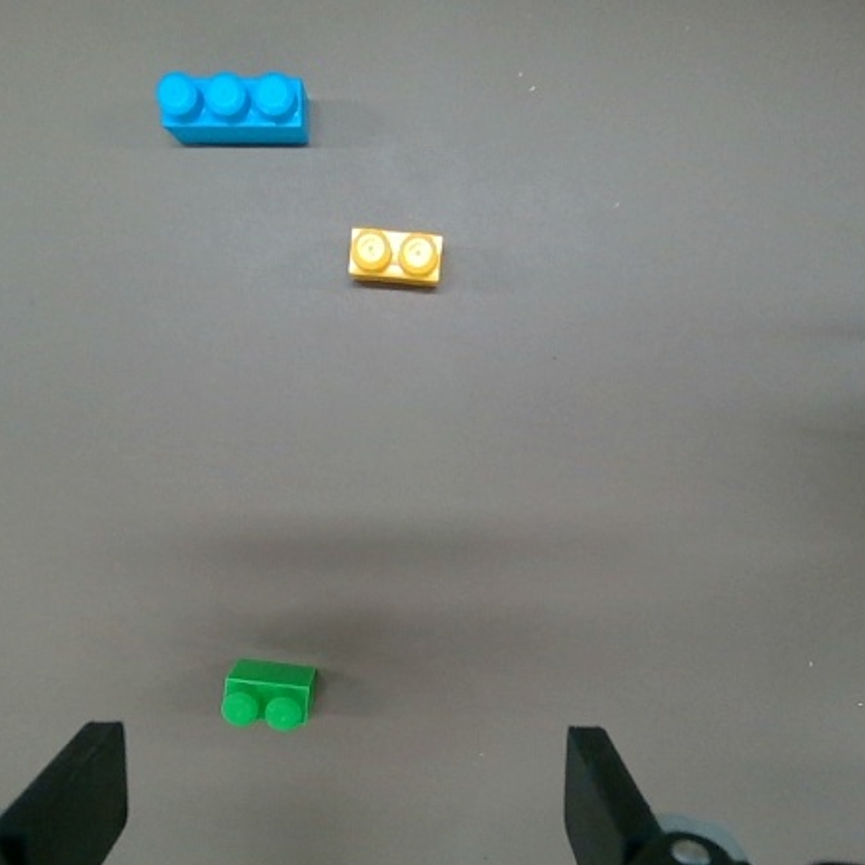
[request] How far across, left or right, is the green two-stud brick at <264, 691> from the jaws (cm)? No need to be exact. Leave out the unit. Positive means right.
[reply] -9
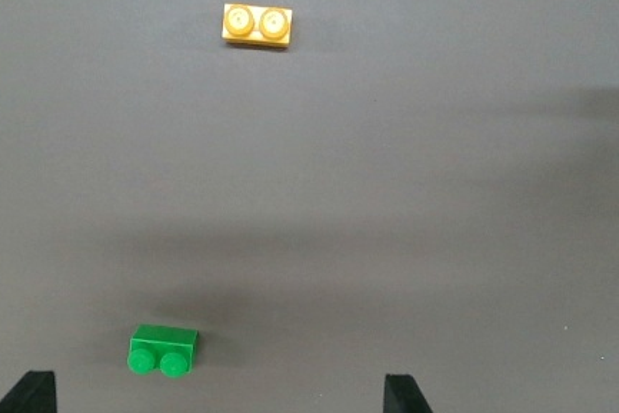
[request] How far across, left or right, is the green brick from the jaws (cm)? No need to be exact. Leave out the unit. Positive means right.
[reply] -9
